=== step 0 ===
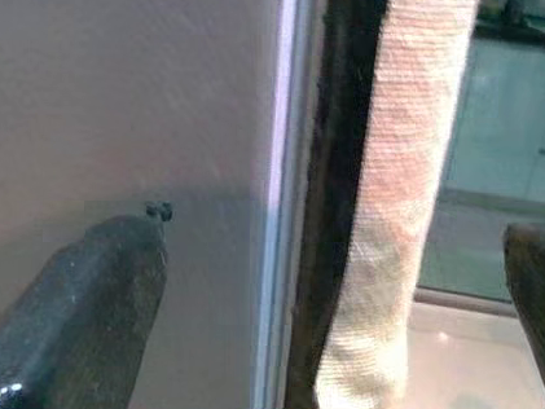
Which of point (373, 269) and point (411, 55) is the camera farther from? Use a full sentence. Comparing point (373, 269) with point (411, 55), the object at greater depth is point (373, 269).
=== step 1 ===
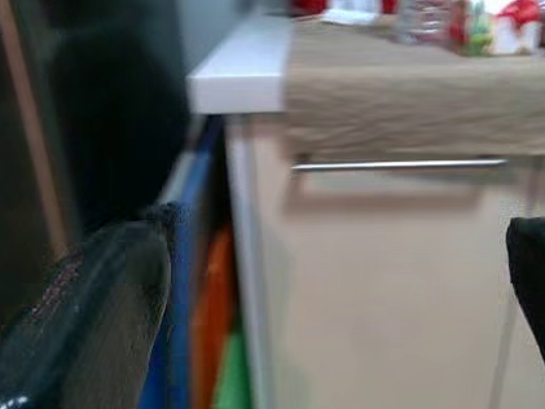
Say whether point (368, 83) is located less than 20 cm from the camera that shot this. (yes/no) No.
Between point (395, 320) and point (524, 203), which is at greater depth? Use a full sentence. Out of point (395, 320) and point (524, 203), the one further from the camera is point (395, 320).
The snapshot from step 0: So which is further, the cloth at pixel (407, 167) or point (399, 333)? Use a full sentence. Checking the cloth at pixel (407, 167) against point (399, 333), the farther from the camera turns out to be point (399, 333).
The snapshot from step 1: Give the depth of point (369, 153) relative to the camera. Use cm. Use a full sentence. The camera sees point (369, 153) at a depth of 48.7 cm.
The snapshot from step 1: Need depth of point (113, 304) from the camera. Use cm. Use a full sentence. Looking through the camera, point (113, 304) is about 7.4 cm away.
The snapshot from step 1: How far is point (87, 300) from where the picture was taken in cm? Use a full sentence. The z-distance from the camera to point (87, 300) is 7.0 cm.
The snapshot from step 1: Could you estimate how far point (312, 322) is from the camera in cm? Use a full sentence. Measured from the camera, point (312, 322) is 61.2 cm away.
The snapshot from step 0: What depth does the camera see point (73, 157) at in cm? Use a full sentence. Point (73, 157) has a depth from the camera of 12.8 cm.
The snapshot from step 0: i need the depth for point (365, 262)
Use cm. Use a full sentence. The picture puts point (365, 262) at a depth of 13.0 cm.
